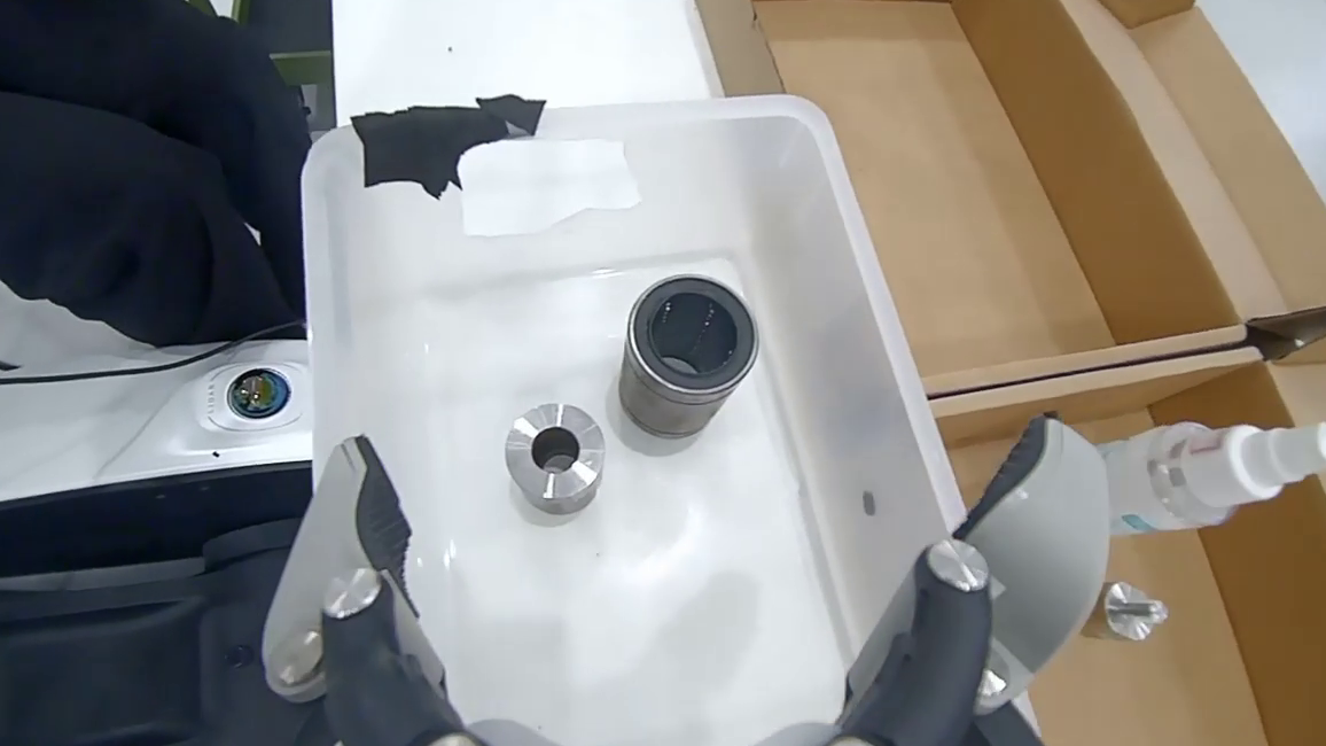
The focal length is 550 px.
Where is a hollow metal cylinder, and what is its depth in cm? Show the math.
Location: (689, 334)
Edges: (677, 437), (701, 277)
Size in pixels = √((701 - 677)² + (437 - 277)²) = 162 px
True size ≈ 7.3 cm
Depth = focal length · true size / size in pixels = 550 · 7.3 / 162 = 24.8 cm
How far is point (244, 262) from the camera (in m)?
0.468
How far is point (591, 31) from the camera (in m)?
0.350
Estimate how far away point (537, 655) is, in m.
0.234
